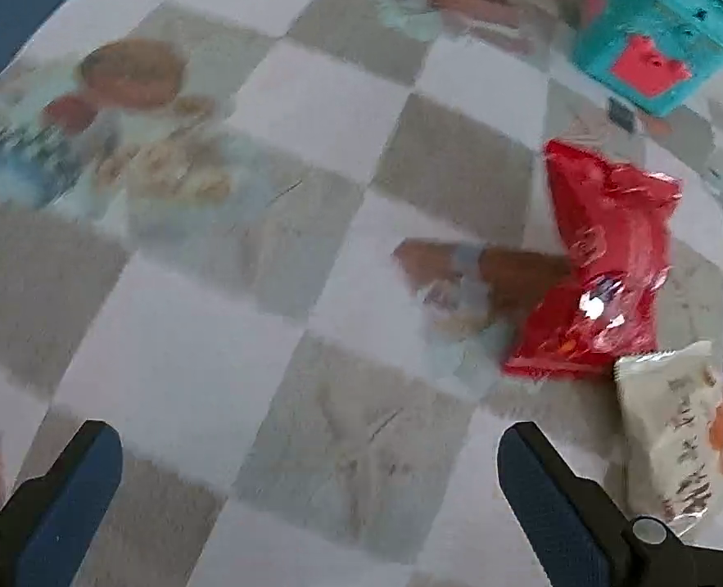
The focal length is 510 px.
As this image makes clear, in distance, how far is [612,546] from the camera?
69 millimetres

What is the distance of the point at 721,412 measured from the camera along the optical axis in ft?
0.57

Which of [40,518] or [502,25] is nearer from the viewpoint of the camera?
[40,518]

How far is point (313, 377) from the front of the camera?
165 mm

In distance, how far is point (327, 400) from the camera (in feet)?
0.54

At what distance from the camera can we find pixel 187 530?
0.14 metres

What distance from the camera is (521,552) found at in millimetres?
159

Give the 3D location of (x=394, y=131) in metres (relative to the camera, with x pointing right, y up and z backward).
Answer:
(0.015, 0.069, -0.207)

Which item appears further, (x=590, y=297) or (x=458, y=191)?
(x=458, y=191)

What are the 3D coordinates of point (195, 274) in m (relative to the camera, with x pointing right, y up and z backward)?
(-0.057, 0.006, -0.167)

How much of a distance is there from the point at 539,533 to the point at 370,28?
23.0 cm

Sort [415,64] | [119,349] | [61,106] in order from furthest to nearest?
[415,64], [61,106], [119,349]

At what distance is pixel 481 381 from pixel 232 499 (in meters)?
0.10

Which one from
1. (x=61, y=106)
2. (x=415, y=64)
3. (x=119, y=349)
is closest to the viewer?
(x=119, y=349)

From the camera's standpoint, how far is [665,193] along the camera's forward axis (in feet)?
0.54

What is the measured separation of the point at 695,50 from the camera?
20.1cm

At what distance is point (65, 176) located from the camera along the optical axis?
16.8cm

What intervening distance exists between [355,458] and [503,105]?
6.98 inches

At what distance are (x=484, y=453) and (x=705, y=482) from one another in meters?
0.10

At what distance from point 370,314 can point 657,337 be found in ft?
0.45

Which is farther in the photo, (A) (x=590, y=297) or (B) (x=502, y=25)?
(B) (x=502, y=25)

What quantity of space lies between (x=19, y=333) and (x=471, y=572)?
17.8 cm

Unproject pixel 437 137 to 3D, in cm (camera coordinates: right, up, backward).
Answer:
(3.4, 6.7, -21.1)
